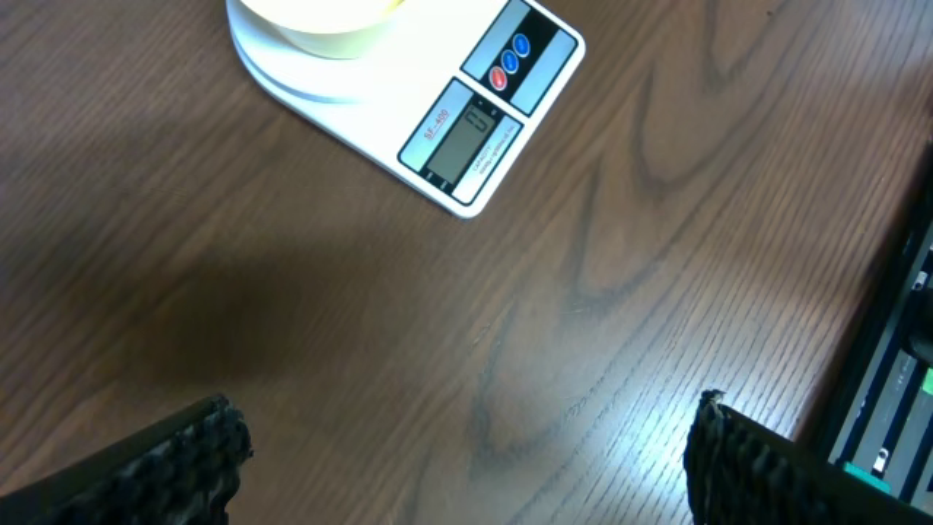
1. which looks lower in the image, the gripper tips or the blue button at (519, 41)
The gripper tips.
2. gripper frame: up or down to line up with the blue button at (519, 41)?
up
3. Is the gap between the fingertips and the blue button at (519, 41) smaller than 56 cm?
Yes.
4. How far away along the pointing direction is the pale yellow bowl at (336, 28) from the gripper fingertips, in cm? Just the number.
19.6
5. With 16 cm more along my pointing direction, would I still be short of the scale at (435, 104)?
Yes.
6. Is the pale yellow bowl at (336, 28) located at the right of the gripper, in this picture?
No.
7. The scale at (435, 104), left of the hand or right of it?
left
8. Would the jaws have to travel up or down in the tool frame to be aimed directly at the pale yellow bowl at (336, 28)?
up
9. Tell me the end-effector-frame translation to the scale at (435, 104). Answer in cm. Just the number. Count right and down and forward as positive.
-2.2, -3.1, 24.3
